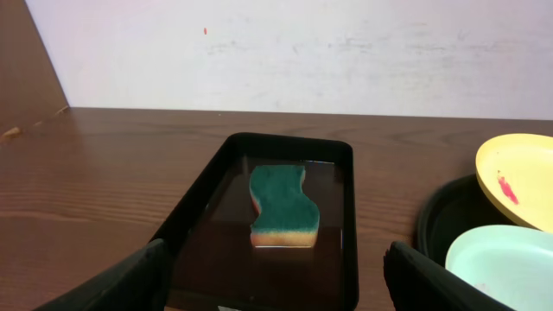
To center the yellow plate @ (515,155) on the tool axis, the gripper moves 32.7 centimetres to the right and 9.6 centimetres down.
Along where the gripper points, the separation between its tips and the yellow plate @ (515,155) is 27.7 centimetres.
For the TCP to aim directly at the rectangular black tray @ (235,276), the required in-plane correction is 4.2 centimetres to the left and 15.2 centimetres down.
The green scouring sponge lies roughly 20.1 centimetres from the fingertips.
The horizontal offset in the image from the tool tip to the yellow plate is 32.7 centimetres to the right.
